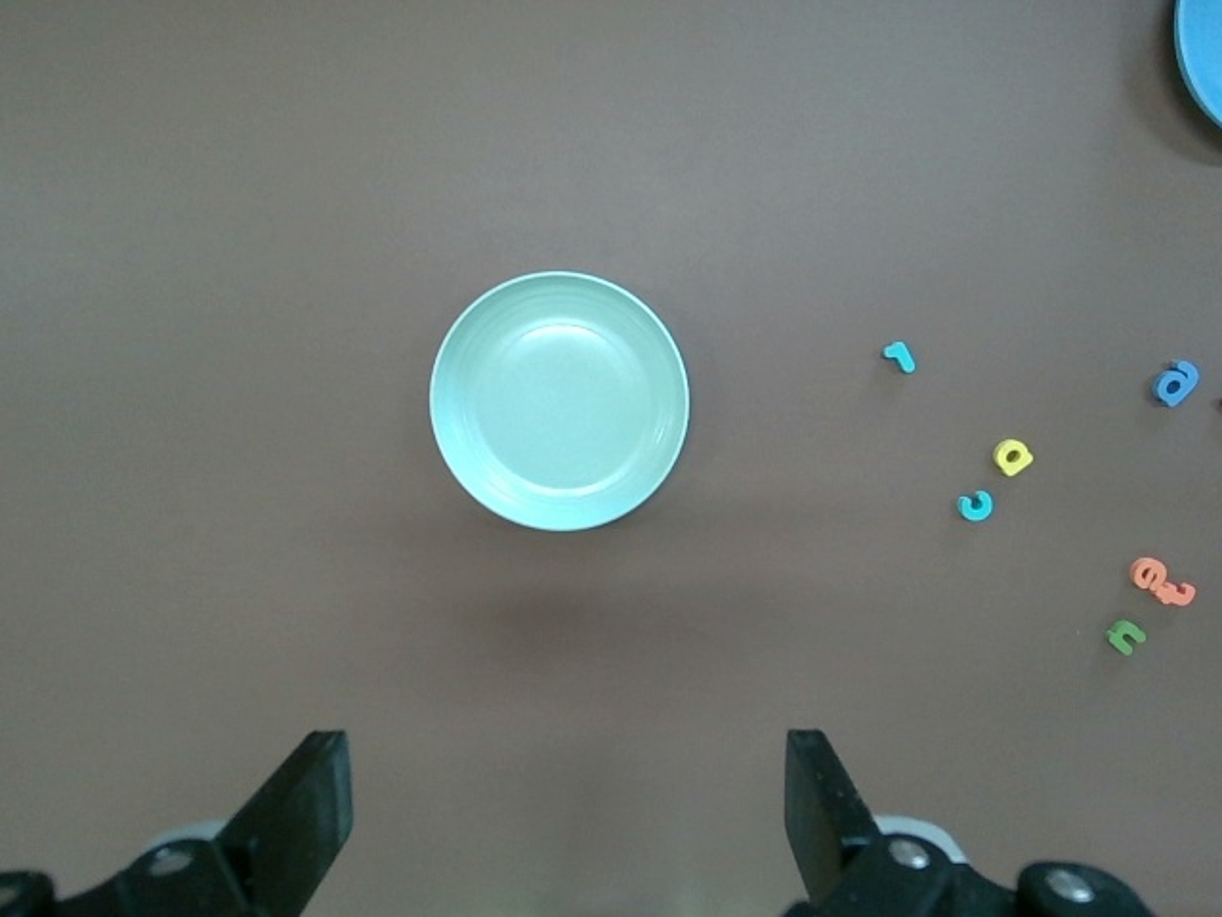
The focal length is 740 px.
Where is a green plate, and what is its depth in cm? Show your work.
Pixel: (560, 402)
Edges: (431, 389), (688, 413)
Span in the image = sqrt((688 - 431)^2 + (413 - 389)^2) = 258 px
Actual span: about 19.7 cm
Depth = focal length * actual span / span in the image = 740 * 19.7 / 258 = 56.5 cm
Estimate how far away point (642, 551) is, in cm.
60.7
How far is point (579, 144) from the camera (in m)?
0.55
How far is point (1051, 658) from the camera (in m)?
0.61
